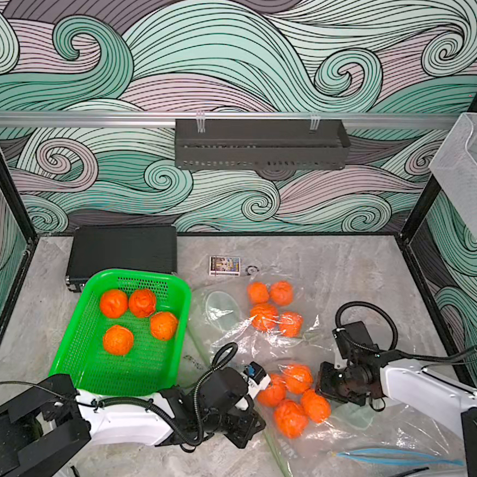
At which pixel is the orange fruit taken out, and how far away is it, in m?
(114, 302), 0.987 m
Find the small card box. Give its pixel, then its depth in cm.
(219, 266), 113.5 cm
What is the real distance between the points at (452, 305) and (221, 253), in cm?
64.3
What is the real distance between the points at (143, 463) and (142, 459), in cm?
0.7
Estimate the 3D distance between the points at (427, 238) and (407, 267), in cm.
10.3
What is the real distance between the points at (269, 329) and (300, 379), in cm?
14.3
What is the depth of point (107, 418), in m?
0.498
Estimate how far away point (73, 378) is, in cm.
90.5
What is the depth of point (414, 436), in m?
0.812
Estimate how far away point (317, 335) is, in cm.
98.7
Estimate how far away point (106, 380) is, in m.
0.923
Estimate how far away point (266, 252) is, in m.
1.197
